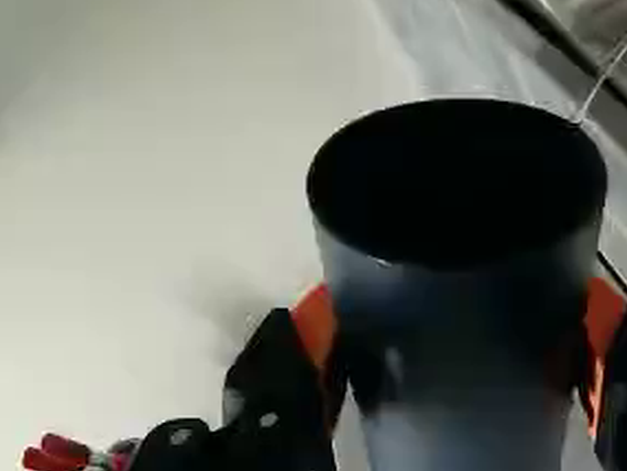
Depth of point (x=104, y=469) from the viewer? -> 699 mm
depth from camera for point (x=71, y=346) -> 715 mm
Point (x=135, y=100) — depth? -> 515 mm
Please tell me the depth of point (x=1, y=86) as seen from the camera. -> 496 mm
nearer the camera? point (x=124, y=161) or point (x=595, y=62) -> Point (x=595, y=62)
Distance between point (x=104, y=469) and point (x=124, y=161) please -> 367 mm
